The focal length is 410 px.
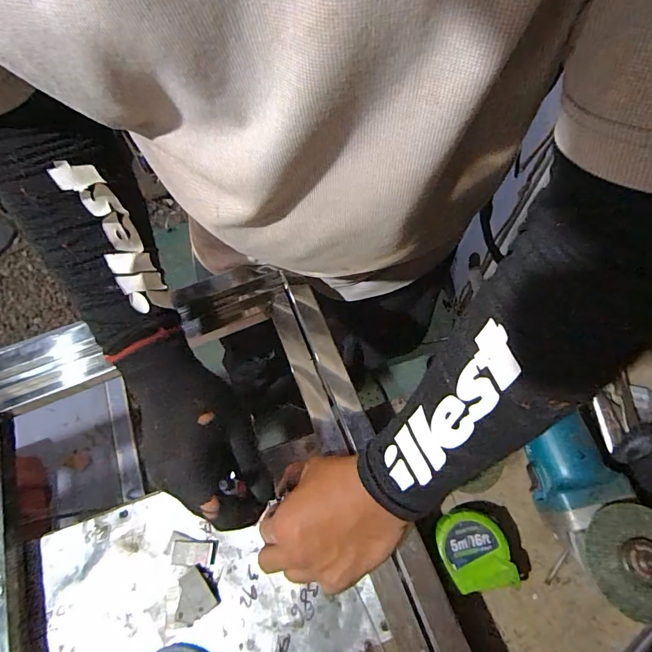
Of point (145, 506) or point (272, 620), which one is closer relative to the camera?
point (272, 620)

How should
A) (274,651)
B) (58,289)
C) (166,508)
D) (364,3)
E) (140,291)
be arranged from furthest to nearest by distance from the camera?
(58,289), (166,508), (274,651), (140,291), (364,3)

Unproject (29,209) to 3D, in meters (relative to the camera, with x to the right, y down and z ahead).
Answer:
(-0.226, -0.090, 0.313)

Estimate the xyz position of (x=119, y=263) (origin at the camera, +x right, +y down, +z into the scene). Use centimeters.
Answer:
(-16.7, -5.2, 33.4)

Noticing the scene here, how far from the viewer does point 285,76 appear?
0.17 meters

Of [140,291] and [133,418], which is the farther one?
[133,418]

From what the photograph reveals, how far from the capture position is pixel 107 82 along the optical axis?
192 millimetres

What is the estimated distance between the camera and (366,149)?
0.21 m

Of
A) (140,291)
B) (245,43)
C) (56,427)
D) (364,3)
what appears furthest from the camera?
(56,427)

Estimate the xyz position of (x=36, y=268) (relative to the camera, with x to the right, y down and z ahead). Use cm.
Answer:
(-105.9, -21.6, 151.3)

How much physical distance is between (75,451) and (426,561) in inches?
46.11

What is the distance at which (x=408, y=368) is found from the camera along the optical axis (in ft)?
4.14

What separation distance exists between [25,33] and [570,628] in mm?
566

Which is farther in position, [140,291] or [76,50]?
[140,291]

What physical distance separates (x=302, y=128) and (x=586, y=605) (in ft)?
1.54

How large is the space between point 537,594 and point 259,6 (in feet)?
1.59

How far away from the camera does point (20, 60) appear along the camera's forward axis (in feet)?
0.62

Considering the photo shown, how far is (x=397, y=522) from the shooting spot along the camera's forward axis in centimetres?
33.2

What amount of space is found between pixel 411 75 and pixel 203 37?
0.09 meters

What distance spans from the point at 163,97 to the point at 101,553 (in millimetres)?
420

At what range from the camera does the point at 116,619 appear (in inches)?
15.68

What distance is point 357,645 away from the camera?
0.38 meters

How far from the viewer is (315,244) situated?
312mm
